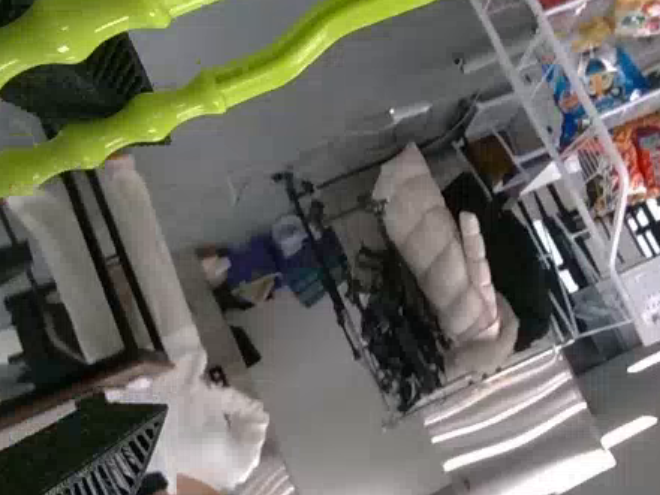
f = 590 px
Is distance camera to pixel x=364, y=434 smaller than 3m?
no
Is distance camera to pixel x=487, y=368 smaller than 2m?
no
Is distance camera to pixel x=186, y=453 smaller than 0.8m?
no
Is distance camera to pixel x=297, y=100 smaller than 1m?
no
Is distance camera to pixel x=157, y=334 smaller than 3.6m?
yes
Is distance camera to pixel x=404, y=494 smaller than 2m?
no
